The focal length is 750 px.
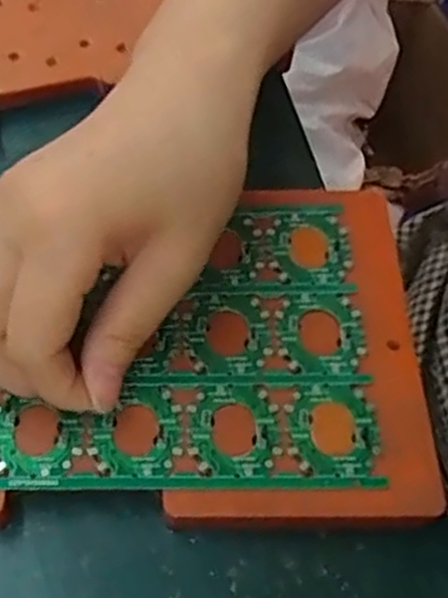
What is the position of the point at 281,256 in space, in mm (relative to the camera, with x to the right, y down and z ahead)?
(21, -15, 302)

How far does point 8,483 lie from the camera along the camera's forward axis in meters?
0.239

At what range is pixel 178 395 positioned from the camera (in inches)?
10.43

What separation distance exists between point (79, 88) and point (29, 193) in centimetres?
15.2

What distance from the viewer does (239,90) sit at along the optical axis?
0.258 m

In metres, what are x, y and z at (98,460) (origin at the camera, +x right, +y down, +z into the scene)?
(-0.043, 0.055, 0.248)

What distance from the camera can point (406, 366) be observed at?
28.2 cm

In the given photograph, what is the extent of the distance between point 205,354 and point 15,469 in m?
0.080

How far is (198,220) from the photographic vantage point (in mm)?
243

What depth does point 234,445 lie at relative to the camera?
0.257 meters

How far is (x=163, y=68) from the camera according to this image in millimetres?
261

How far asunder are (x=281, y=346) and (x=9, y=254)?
10.7 centimetres

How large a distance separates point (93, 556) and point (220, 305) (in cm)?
10.4

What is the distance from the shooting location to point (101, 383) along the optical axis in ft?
0.792

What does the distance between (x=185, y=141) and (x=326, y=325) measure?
0.292ft

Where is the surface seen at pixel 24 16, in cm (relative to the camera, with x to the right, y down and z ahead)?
(-9.9, -13.6, 37.9)

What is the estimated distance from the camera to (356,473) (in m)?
0.255
